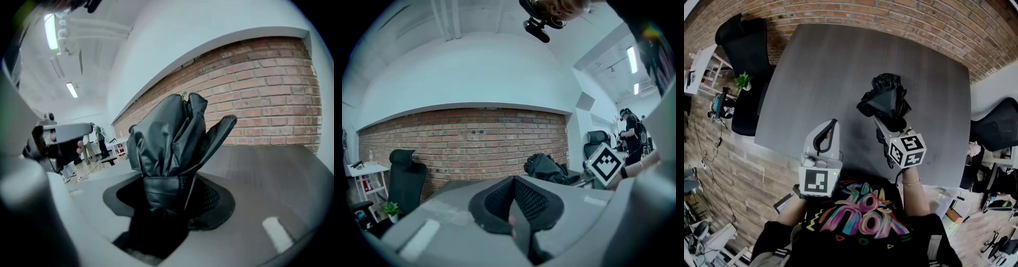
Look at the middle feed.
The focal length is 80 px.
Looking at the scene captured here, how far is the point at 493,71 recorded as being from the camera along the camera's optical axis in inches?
24.86

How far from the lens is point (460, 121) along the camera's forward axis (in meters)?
0.653

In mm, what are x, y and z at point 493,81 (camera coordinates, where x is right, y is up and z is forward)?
(-158, 495, 618)

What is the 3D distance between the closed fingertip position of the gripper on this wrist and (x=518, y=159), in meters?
0.655

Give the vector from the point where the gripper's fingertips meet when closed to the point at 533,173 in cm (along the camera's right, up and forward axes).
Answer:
(4.9, -4.6, 7.8)

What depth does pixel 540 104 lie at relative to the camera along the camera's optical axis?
0.704 meters

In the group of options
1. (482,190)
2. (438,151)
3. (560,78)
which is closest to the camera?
(482,190)

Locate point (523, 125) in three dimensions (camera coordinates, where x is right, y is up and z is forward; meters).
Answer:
(0.125, 0.110, 0.790)

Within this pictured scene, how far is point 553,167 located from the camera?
0.193m

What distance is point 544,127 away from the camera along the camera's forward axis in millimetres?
847

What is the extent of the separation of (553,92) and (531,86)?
285 millimetres

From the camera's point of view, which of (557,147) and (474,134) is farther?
(557,147)

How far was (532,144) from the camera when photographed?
78.8cm

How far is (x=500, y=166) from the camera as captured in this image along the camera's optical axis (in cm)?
69.0

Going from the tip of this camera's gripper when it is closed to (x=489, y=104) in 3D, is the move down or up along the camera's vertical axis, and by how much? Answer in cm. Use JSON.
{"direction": "up", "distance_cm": 31.8}

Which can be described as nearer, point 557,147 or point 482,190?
point 482,190

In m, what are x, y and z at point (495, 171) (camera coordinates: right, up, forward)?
(-0.145, -0.331, 0.673)

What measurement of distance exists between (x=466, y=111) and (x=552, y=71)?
3.968 feet

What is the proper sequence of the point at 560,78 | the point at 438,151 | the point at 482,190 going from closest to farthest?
the point at 482,190, the point at 438,151, the point at 560,78

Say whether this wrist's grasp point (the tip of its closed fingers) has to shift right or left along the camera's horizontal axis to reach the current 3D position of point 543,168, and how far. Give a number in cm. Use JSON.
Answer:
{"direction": "right", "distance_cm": 8.0}

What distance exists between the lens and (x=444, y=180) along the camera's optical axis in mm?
547

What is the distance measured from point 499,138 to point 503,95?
0.388 m

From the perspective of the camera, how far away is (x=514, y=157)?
73.0cm

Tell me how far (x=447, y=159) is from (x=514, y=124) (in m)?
0.724

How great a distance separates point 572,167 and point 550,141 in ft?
1.559

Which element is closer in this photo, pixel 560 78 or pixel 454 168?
pixel 454 168

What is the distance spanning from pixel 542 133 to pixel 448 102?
948 mm
